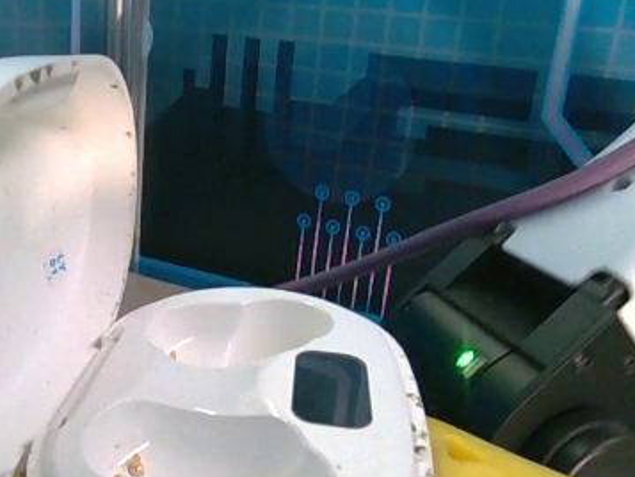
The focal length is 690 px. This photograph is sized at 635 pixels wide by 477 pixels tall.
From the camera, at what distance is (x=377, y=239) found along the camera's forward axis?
2.692ft

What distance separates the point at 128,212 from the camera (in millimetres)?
100

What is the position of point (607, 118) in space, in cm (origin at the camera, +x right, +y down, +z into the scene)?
(28.0, -11.8, 71.2)

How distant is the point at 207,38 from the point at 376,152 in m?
0.248

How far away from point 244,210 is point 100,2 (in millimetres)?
311

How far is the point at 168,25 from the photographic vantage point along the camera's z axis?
0.835m

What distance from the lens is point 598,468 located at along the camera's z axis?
0.187 metres

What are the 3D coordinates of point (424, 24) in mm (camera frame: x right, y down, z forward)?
(111, -227, 742)

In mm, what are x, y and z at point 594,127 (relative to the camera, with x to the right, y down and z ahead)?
(271, -111, 718)

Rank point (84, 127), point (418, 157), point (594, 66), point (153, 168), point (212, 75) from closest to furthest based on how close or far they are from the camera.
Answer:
point (84, 127) → point (594, 66) → point (418, 157) → point (212, 75) → point (153, 168)

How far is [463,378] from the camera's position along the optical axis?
20.7cm

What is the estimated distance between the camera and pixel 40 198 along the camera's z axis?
8.1 cm

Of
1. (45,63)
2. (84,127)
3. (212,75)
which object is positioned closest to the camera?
(45,63)

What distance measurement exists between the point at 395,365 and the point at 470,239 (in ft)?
0.588

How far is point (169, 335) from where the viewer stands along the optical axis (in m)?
0.087

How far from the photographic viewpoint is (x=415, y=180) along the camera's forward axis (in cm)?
78.9

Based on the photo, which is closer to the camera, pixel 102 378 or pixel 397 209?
pixel 102 378

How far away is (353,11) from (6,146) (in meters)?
0.733

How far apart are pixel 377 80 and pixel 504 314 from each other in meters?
0.587

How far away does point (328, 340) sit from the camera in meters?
0.085

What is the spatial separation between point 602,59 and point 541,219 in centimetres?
52.8

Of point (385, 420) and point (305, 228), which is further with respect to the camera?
point (305, 228)
